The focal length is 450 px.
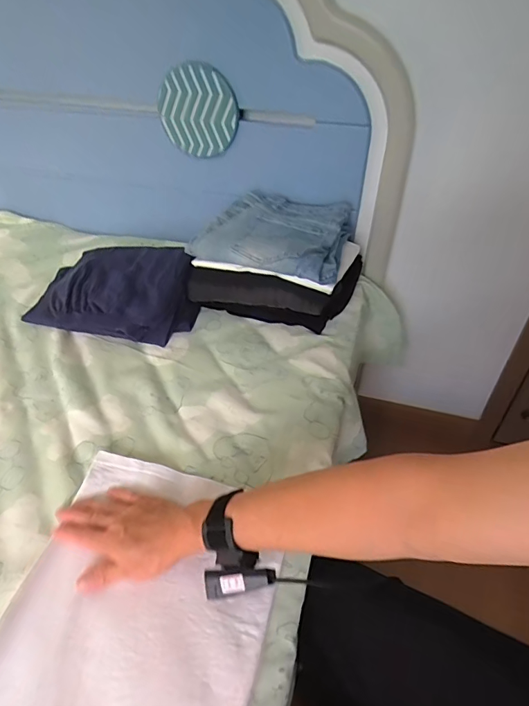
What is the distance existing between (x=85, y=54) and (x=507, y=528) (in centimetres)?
135.0

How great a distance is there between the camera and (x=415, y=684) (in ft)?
1.549

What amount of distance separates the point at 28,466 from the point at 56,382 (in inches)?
6.57

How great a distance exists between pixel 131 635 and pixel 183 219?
3.626ft

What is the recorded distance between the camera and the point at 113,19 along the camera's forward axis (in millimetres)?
1032

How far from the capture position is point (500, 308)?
4.073 ft

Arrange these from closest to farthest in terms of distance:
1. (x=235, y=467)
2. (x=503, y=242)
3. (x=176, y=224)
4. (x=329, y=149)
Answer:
(x=235, y=467) → (x=329, y=149) → (x=503, y=242) → (x=176, y=224)

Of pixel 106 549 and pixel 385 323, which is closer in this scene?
pixel 106 549

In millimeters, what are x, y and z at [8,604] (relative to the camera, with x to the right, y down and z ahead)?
(-277, 272, 477)

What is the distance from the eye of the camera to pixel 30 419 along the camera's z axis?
69.5 cm

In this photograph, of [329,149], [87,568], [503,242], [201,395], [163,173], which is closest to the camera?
[87,568]

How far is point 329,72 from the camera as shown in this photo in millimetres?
854

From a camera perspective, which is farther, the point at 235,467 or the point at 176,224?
the point at 176,224

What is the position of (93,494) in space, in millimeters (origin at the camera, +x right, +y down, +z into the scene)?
(-225, 186, 584)

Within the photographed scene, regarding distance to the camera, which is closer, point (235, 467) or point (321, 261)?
point (235, 467)

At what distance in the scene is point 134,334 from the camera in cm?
81.2

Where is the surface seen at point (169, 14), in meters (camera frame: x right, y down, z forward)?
(-0.200, -0.713, 0.952)

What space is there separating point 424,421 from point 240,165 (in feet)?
2.984

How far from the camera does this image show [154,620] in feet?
1.527

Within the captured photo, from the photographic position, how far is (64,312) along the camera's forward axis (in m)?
0.841

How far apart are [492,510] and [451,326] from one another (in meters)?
1.090

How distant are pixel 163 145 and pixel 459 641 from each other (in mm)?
1135

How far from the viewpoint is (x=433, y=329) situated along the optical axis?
1.307 meters
